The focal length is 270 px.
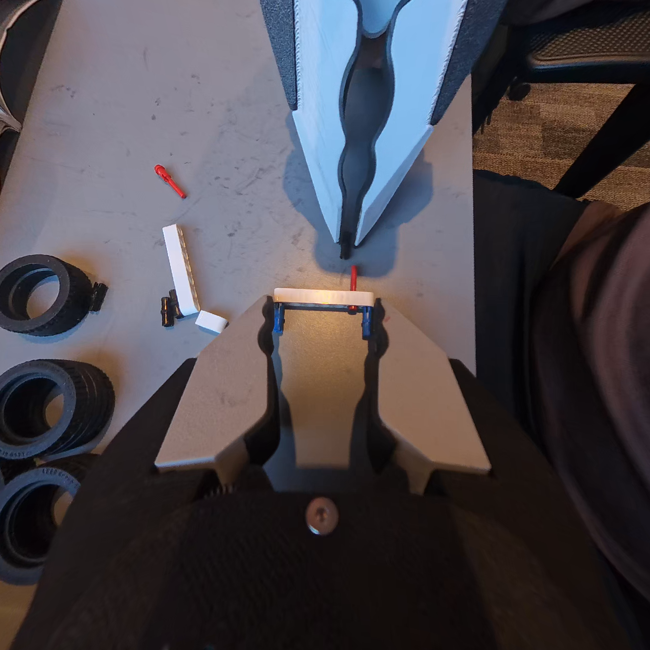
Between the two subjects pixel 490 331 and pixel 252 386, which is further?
pixel 490 331

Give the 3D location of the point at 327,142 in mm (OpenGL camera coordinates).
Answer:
(1, 84, -126)

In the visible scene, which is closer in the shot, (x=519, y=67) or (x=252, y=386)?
(x=252, y=386)

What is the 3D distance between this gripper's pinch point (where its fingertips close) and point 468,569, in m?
0.124

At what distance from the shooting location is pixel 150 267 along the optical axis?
158mm

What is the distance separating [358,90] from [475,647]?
255 millimetres

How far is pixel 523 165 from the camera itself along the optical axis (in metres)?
0.975

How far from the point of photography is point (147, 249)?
0.161 m

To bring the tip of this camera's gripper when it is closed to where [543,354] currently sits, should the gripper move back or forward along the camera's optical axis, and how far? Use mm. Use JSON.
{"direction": "forward", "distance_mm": 62}

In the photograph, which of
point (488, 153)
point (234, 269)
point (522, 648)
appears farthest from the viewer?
point (488, 153)

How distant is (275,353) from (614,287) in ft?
0.724

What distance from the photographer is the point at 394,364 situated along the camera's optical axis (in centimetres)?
9.0

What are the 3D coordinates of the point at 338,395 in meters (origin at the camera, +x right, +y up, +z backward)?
(0.007, -0.037, -0.144)

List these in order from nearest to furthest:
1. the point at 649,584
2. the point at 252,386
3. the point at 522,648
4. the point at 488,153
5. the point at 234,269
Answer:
the point at 522,648, the point at 252,386, the point at 234,269, the point at 649,584, the point at 488,153

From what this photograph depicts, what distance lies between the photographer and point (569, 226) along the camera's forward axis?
267 millimetres

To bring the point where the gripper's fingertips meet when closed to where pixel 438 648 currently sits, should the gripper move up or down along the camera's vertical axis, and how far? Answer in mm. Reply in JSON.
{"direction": "down", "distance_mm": 59}

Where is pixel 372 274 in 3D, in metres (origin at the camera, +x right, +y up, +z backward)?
(0.028, 0.029, -0.159)

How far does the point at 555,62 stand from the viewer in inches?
7.76

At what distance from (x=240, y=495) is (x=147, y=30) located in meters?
0.308

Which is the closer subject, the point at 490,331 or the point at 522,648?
the point at 522,648

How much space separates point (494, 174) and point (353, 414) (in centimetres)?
30.4

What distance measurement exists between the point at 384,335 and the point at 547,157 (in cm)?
132.4

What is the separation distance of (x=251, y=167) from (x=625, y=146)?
1.324 ft

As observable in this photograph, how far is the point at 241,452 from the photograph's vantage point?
0.216 feet

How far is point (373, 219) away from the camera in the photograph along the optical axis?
149 mm

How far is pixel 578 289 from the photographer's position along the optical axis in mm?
200

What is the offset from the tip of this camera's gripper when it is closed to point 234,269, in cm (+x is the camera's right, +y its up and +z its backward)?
(-5.2, 1.7, -0.6)
